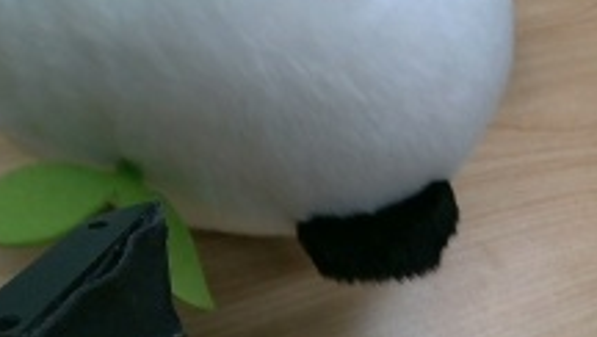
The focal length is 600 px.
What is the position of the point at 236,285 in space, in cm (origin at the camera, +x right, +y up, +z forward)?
(-1.8, -3.4, 17.5)

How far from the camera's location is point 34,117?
121 millimetres

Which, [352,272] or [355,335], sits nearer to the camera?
[352,272]

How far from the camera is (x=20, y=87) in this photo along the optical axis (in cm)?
11.8

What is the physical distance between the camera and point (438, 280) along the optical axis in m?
0.184

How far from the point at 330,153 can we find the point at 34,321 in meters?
0.065

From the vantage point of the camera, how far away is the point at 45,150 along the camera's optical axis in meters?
0.128

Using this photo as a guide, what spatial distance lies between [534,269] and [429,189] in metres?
0.080

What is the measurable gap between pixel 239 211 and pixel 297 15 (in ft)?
0.145

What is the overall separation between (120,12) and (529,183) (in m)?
0.161

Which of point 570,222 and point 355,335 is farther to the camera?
point 570,222

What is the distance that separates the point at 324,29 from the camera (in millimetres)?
108

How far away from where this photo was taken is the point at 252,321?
0.553 ft

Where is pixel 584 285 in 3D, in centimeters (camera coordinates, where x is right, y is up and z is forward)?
(9.6, -3.9, 18.9)

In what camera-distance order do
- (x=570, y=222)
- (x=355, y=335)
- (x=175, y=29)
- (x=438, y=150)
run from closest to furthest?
(x=175, y=29) → (x=438, y=150) → (x=355, y=335) → (x=570, y=222)

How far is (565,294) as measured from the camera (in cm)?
18.6

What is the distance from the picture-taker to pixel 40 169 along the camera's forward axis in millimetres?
128

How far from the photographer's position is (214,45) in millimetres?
105

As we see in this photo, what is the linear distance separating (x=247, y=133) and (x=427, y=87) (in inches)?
1.42

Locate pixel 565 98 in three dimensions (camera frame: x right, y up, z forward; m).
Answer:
(0.113, 0.030, 0.247)

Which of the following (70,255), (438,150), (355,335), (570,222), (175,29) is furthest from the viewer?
(570,222)

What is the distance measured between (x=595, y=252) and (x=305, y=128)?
13.7cm
